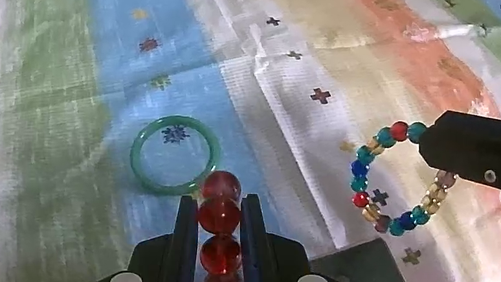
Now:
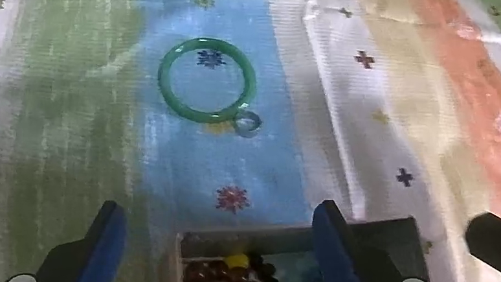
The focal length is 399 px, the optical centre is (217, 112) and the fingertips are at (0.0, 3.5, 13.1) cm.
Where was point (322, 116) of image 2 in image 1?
[288, 162]
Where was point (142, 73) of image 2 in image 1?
[116, 163]
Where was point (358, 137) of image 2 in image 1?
[328, 173]
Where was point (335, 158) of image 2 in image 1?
[308, 198]
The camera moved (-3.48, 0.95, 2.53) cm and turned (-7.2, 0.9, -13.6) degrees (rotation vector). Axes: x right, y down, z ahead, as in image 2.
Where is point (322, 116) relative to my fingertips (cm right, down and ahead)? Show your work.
Match in image 1: (288, 162)
Lens distortion: small
Without the rotation = (288, 162) rotated by (7.2, -0.9, 13.6) degrees = (273, 126)
Shift in x = 273 − 322 = -49 px
Pixels from centre = 273 − 217 = 56 px
Depth = (focal length × move right − pixels from centre × move ahead) / shift = (399 × (-3.48) − 56 × 2.53) / (-49) = (-1388.52 − 141.68) / (-49) = -1530.2 / (-49) = 31.2 cm
Right of the camera = (x − centre x) × depth / focal length = (322 − 217) × 31.2 / 399 = 8.2 cm
Down from the camera = (y − centre y) × depth / focal length = (116 − 112) × 31.2 / 399 = 0.3 cm
Offset = (right, down, depth) − fingertips = (8.2, 0.3, 31.2) − (0.0, 3.5, 13.1) = (8.2, -3.2, 18.1) cm
Would closing now pinch that exact spot? no
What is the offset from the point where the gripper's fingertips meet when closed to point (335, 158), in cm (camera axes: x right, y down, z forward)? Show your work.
Match in image 1: (308, 198)
Lens distortion: small
Without the rotation = (308, 198) rotated by (7.2, -0.9, 13.6) degrees = (283, 165)
Shift in x = 283 − 335 = -52 px
Pixels from centre = 283 − 217 = 66 px
Depth = (focal length × move right − pixels from centre × move ahead) / shift = (399 × (-3.48) − 66 × 2.53) / (-52) = (-1388.52 − 166.98) / (-52) = -1555.5 / (-52) = 29.9 cm
Right of the camera ≈ 9.2 cm
Down from the camera ≈ 3.6 cm
Offset = (right, down, depth) − fingertips = (9.2, 3.6, 29.9) − (0.0, 3.5, 13.1) = (9.2, 0.1, 16.8) cm
Would closing now pinch that exact spot? no
